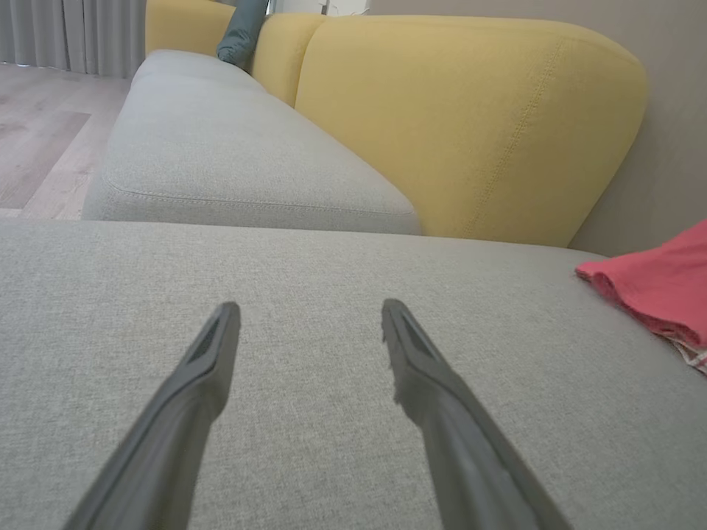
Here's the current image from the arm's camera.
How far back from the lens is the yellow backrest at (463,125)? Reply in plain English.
Relative to the camera, the yellow backrest at (463,125) sits at a depth of 0.67 m.
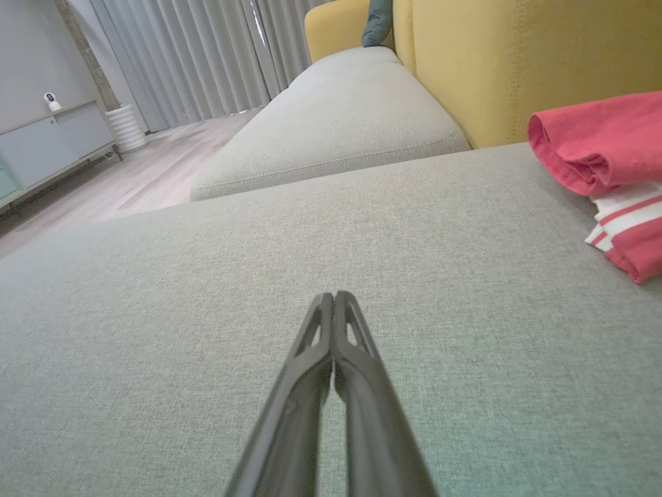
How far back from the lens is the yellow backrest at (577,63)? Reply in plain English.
Relative to the camera, the yellow backrest at (577,63) sits at a depth of 0.45 m.
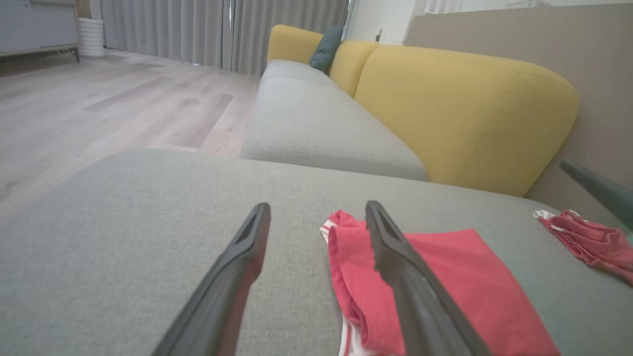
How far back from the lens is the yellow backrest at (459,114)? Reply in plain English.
Relative to the camera, the yellow backrest at (459,114) sits at a depth of 0.71 m.
